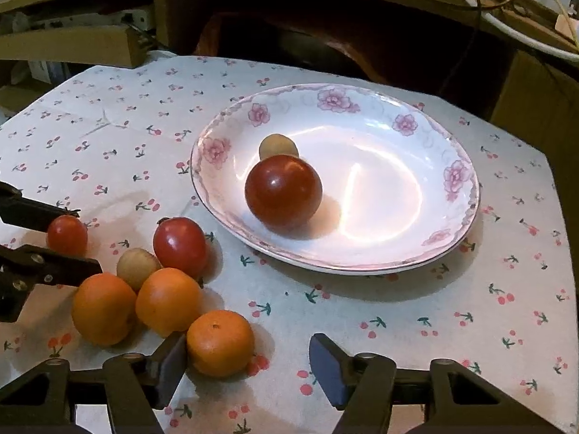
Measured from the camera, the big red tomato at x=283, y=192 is 180 mm away.
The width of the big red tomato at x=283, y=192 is 42 mm.
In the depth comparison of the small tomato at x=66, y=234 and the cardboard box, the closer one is the small tomato.
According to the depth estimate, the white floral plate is 164 mm from the camera.
